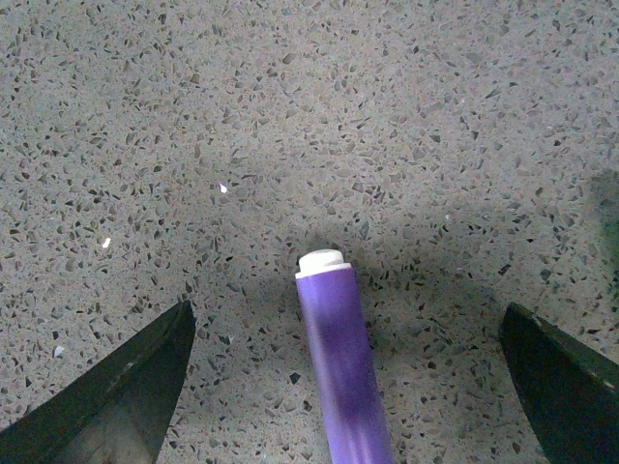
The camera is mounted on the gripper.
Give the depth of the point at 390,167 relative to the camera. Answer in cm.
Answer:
around 11.5cm
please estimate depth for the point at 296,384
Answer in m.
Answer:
around 0.108m
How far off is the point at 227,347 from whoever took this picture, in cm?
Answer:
around 11.1cm
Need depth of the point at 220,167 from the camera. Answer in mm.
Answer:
around 121mm
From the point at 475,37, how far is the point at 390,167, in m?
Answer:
around 0.050m
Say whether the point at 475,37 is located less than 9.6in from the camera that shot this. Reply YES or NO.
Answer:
YES
